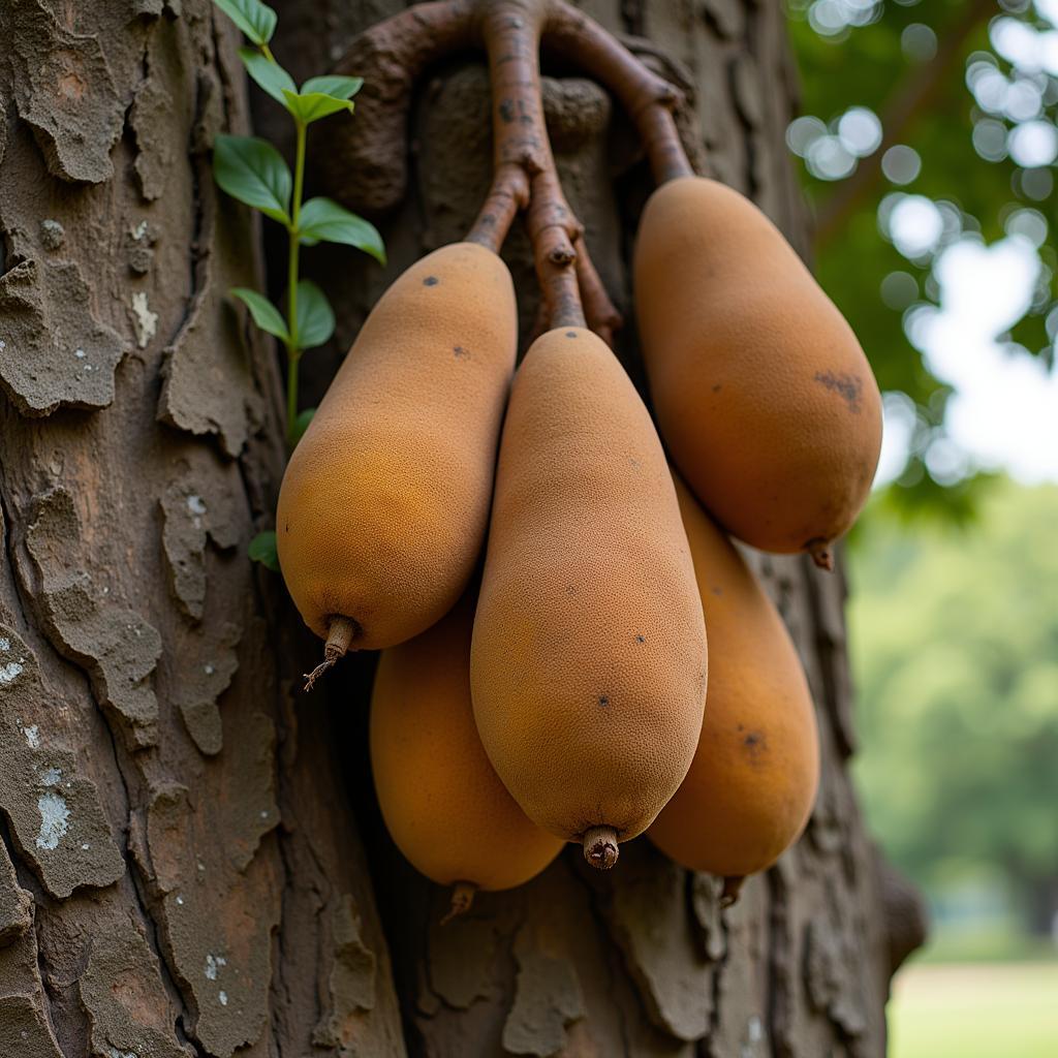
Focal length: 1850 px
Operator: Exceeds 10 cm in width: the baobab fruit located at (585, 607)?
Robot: Nope
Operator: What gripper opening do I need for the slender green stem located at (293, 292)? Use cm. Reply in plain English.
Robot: That'd be about 0.4 cm.
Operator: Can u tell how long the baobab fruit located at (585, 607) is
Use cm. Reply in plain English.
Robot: Maybe 18.3 cm.
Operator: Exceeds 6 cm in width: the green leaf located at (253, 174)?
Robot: Nope
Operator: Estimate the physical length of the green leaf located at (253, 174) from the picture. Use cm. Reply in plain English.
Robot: 4.8 cm, roughly.
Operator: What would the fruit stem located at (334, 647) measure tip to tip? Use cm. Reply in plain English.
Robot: Around 3.0 cm long.
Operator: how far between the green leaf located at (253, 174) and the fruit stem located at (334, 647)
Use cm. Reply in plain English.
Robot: My estimate is 23.9 cm.
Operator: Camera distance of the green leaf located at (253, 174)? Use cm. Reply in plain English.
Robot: Looks like 78.2 cm.
